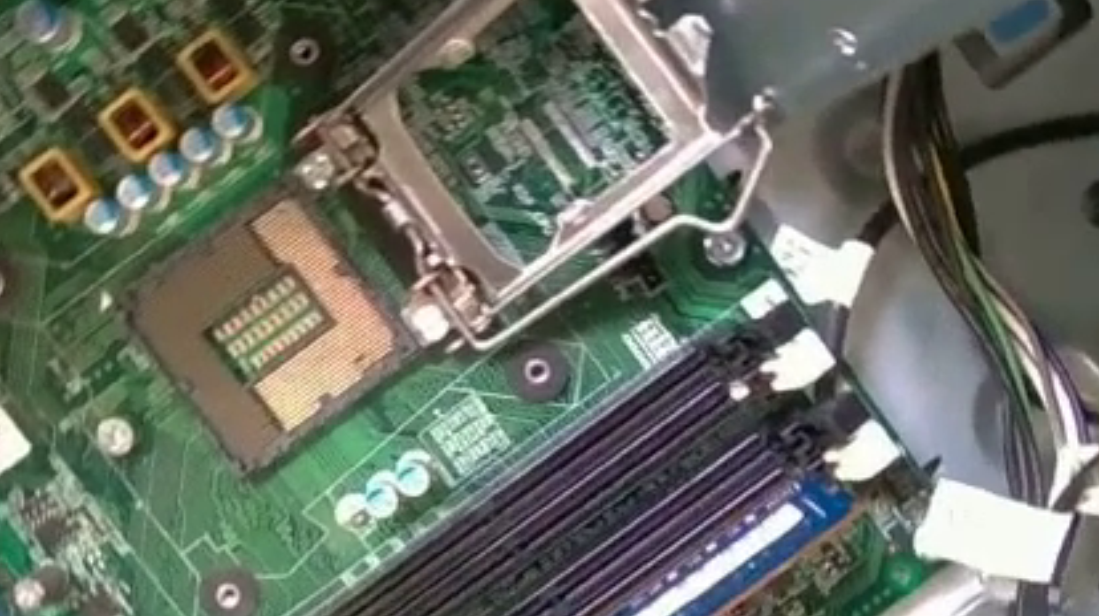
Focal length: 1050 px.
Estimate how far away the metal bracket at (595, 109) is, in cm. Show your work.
Actual size ~ 6.6 cm
Edges: (418, 255), (703, 21)
Apparent size = sqrt((703 - 418)**2 + (255 - 21)**2) = 369 px
Distance = focal length * actual size / apparent size = 1050 * 6.6 / 369 = 18.8 cm
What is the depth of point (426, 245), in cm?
19.5
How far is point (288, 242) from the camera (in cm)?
19.9
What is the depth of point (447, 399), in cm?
20.4
